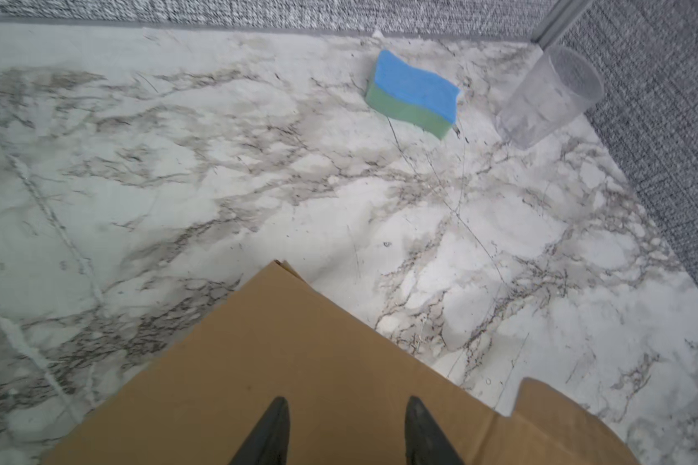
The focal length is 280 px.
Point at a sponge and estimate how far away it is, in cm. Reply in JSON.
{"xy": [409, 94], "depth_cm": 32.4}
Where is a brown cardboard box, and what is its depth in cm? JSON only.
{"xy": [166, 407], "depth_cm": 14.7}
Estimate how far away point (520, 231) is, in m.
0.340
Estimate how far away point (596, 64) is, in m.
0.500
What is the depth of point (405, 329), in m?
0.258
